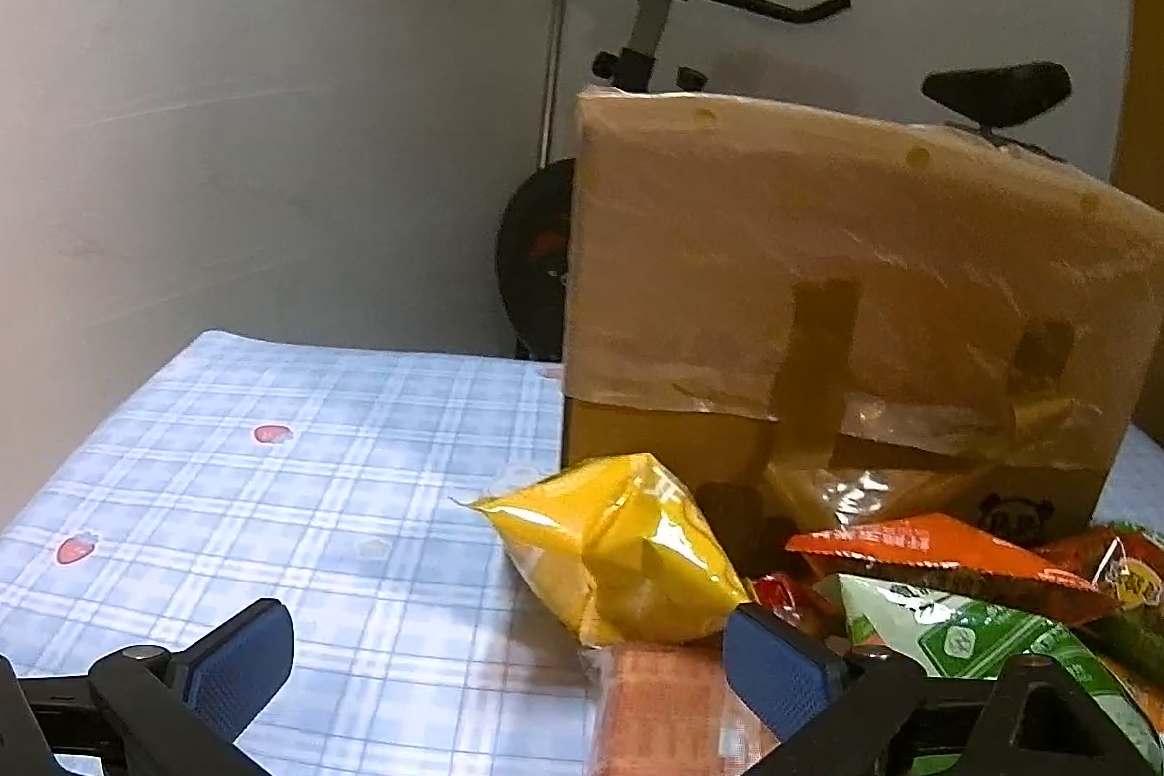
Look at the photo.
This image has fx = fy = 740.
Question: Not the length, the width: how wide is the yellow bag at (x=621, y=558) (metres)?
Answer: I'd put it at 0.071 m.

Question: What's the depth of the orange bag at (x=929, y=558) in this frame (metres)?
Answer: Close to 0.230 m.

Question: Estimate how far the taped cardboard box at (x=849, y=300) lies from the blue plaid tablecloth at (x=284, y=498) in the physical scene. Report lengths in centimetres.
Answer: Just about 31.9 cm.

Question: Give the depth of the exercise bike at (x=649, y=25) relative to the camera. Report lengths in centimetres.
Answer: About 115.3 cm.

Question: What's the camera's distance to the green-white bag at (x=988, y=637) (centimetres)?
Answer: 19.6 cm or so.

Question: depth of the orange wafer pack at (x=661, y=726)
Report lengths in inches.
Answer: Maybe 9.0 in.

